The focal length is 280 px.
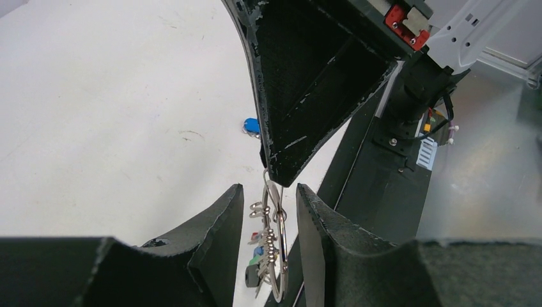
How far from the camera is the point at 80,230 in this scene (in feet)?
1.25

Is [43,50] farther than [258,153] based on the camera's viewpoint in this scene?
Yes

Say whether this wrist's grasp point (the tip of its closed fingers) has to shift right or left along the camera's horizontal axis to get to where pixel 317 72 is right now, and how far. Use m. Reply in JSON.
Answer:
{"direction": "right", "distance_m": 0.021}

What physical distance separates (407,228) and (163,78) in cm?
49.7

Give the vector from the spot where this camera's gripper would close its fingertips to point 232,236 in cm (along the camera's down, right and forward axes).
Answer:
(1.1, -1.4, -4.6)

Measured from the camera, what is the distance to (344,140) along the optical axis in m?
0.50

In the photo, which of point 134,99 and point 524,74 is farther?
point 524,74

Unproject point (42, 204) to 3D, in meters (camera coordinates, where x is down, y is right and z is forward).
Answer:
(0.068, -0.333, 0.393)

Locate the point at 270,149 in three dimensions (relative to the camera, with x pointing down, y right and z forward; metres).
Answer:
(-0.003, -0.002, 0.139)

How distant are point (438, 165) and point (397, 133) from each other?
0.302ft

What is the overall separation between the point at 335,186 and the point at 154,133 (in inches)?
12.28

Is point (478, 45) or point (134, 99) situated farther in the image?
point (134, 99)

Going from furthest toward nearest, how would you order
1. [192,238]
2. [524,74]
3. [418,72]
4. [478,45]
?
[524,74], [418,72], [478,45], [192,238]

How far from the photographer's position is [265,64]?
0.12m

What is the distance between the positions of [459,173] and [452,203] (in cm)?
6.6

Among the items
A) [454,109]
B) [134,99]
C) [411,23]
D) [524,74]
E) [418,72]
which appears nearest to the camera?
[411,23]

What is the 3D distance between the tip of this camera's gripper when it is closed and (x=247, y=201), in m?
0.28

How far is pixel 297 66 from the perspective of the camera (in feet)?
0.41

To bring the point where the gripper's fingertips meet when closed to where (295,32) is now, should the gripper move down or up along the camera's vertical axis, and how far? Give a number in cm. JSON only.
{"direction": "up", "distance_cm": 7.1}

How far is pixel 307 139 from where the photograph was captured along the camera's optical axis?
0.14 m

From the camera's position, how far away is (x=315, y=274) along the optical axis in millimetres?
82

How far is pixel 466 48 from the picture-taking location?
1.216ft

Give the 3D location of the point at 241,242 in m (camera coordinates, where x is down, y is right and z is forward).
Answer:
(0.124, -0.048, 0.399)

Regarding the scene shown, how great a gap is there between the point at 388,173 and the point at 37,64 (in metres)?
0.66

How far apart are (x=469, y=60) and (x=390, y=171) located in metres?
0.20

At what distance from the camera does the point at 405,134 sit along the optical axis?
50.6cm

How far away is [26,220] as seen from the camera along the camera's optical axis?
0.38 m
